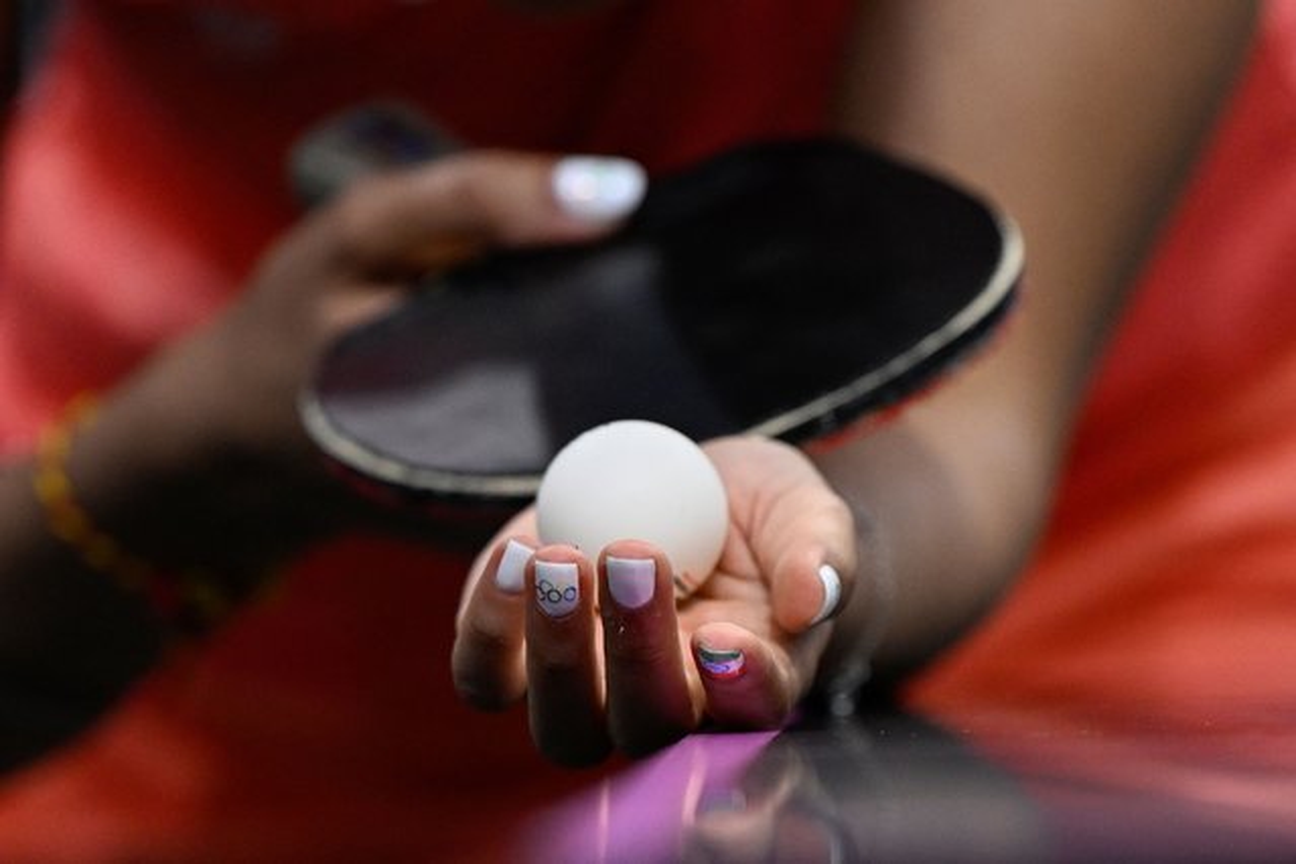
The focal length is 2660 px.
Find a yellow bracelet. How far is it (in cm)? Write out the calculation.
Location: (108, 552)
Edge pixels: (39, 443), (201, 631)
Span in the image = √((201 - 39)² + (631 - 443)²) = 248 px
True span ≈ 6.3 cm
Distance from the camera = focal length · true span / span in the image = 2660 · 6.3 / 248 = 67.6 cm
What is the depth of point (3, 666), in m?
0.700
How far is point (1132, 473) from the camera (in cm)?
69.3
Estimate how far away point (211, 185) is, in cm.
75.7
